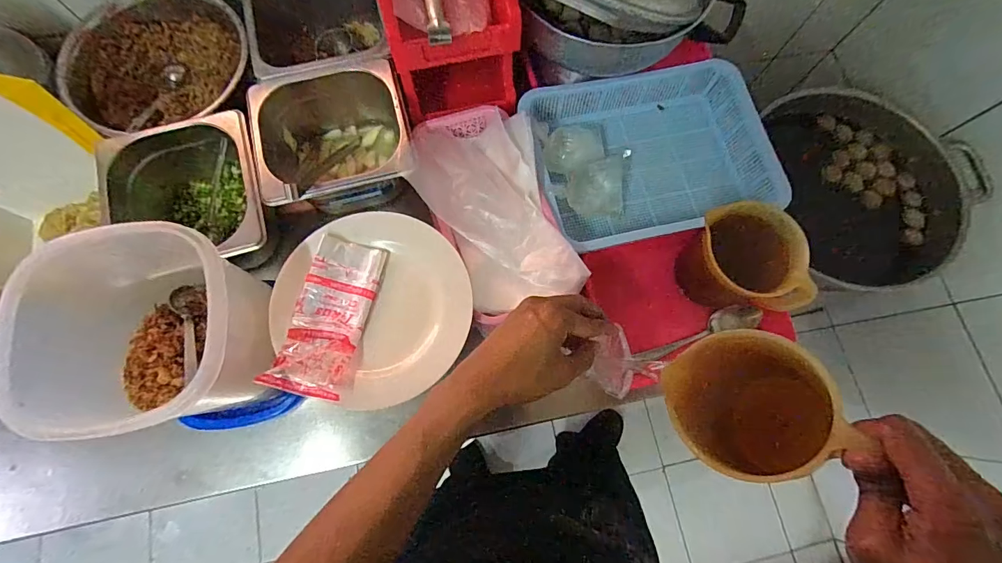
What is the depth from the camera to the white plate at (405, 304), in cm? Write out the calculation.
Edges: (268, 310), (472, 310)
Real size across the line of sight ≈ 20.7 cm
Size in the image = 472 - 268 = 204 px
Focal length ≈ 420 px
Distance from the camera = focal length · real size / size in the image = 420 · 20.7 / 204 = 42.6 cm
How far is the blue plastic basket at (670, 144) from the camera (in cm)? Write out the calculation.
Edges: (538, 175), (763, 126)
Real size across the line of sight ≈ 30.0 cm
Size in the image = √((763 - 538)² + (175 - 126)²) = 230 px
Distance from the camera = focal length · real size / size in the image = 420 · 30.0 / 230 = 54.8 cm
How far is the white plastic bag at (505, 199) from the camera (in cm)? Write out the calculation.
Edges: (432, 119), (511, 310)
Real size across the line of sight ≈ 24.7 cm
Size in the image = √((511 - 432)² + (310 - 119)²) = 207 px
Distance from the camera = focal length · real size / size in the image = 420 · 24.7 / 207 = 50.1 cm
